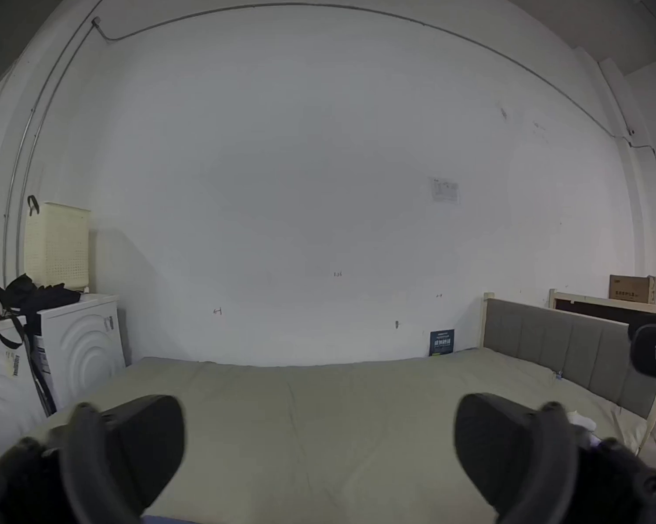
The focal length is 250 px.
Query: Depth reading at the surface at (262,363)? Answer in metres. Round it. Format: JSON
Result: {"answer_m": 1.3}
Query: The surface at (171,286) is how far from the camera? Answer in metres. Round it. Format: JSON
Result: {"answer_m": 1.2}
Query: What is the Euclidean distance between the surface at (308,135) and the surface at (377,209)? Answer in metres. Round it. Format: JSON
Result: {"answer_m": 0.6}
